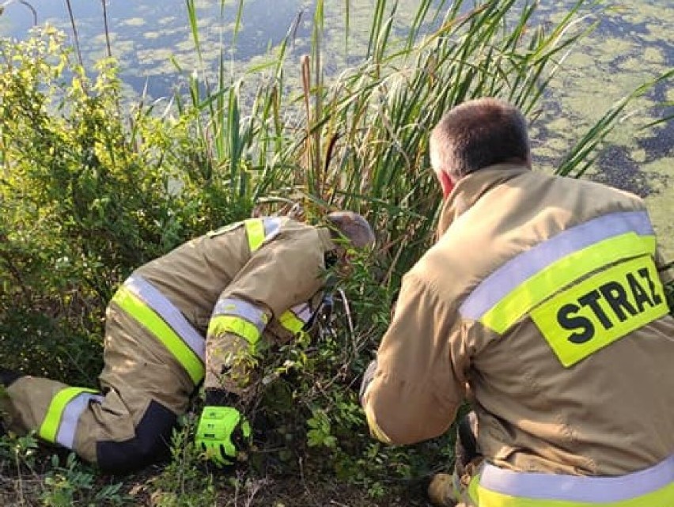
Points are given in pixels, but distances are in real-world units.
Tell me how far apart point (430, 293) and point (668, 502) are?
69 centimetres

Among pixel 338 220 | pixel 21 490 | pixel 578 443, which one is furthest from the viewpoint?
pixel 338 220

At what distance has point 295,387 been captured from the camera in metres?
2.40

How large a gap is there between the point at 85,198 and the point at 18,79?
0.43 meters

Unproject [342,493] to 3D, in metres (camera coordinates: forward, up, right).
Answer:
(2.29, -0.74, 0.02)

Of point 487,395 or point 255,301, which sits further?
point 255,301

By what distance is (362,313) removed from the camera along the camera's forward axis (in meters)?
2.49

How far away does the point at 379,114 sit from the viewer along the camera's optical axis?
311cm

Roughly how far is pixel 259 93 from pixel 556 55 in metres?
4.15

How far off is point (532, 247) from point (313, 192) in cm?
163

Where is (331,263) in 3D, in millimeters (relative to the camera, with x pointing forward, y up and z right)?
(2695, -37, -21)

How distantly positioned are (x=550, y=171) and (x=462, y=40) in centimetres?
308

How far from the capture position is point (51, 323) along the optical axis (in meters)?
2.54

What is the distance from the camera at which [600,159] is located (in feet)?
20.9

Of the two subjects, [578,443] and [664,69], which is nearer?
[578,443]

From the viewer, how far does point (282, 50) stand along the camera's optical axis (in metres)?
3.16

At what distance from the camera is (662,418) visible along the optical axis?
161 centimetres

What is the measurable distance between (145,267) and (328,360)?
28.2 inches

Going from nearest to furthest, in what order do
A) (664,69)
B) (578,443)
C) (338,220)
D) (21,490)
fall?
1. (578,443)
2. (21,490)
3. (338,220)
4. (664,69)

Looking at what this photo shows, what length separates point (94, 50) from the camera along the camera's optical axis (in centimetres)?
725

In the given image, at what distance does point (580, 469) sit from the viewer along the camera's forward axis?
161cm

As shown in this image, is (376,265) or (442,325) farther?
(376,265)

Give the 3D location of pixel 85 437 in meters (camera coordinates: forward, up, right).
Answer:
(2.36, -0.58, -0.79)
